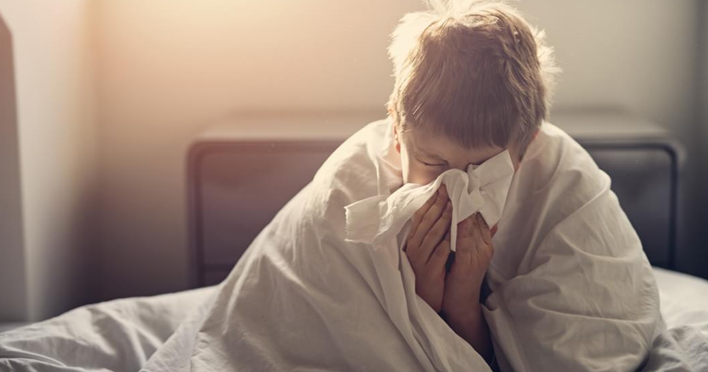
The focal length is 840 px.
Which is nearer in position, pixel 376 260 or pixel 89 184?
pixel 376 260

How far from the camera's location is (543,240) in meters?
1.10

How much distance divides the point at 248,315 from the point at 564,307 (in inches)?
15.7

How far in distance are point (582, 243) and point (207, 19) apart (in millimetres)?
1081

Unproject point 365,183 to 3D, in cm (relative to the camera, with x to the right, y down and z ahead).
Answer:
(2, 0, 111)

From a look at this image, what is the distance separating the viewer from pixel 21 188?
153cm

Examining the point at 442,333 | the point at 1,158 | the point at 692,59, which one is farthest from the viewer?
the point at 692,59

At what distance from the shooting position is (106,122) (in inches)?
75.3

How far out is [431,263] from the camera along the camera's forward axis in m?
1.06

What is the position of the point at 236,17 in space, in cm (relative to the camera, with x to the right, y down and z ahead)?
(-26, -37, 184)

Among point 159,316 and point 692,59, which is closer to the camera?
point 159,316

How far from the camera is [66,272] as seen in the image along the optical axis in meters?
1.77

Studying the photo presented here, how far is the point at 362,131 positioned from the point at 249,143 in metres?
0.47

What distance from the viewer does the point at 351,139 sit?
1.21 m

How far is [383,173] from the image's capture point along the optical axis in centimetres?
113

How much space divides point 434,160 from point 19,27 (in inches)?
34.6

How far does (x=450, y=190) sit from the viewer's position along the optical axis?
1.00m

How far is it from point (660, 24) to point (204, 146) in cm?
100

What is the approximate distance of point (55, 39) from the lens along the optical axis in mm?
1664

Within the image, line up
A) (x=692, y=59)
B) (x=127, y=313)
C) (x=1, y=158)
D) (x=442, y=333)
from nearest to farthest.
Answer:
(x=442, y=333), (x=127, y=313), (x=1, y=158), (x=692, y=59)

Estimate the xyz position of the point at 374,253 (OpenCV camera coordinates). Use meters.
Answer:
(0.03, 0.08, 1.05)

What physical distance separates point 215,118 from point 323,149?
378 mm

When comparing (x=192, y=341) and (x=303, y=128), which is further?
(x=303, y=128)
